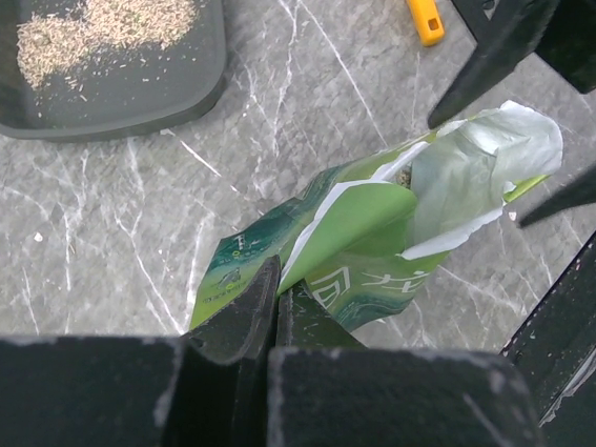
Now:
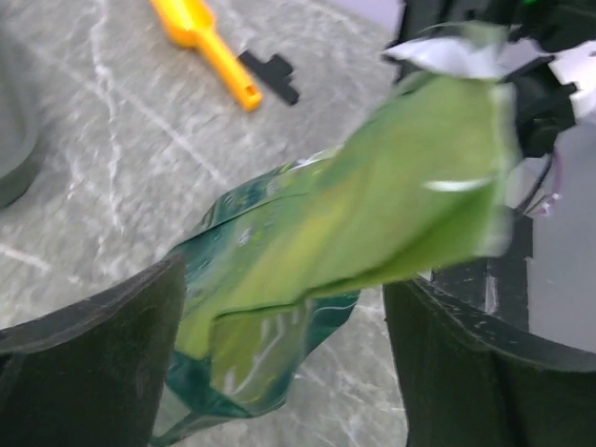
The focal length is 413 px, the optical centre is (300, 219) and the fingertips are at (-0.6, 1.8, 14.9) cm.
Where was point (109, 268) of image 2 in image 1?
[260, 186]
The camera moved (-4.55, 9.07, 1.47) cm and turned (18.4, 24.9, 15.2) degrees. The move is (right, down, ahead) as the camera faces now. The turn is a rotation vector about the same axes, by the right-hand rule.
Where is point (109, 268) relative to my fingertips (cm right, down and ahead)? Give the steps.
In image 1: (260, 186)
Lens distortion: small
Corrected for the turn = (260, 186) rotated by (-18.4, -24.9, -15.2) degrees = (64, 369)
Shift in y = 369 - 268 = 101 px
Pixels from centre = 369 - 219 = 150 px
Depth = (focal length * move down - pixels from centre * move ahead) / shift = (413 * 9.07 - 150 * 1.47) / 101 = (3745.91 - 220.5) / 101 = 3525.41 / 101 = 34.9 cm
Right of the camera = (x - centre x) * depth / focal length = (109 - 300) * 34.9 / 413 = -16.1 cm
Down from the camera = (y - centre y) * depth / focal length = (268 - 219) * 34.9 / 413 = 4.1 cm
Offset = (right, down, depth) - fingertips = (-16.1, 4.1, 34.9) - (-0.6, 1.8, 14.9) = (-15.5, 2.3, 20.0) cm
Would closing now pinch that exact spot? no
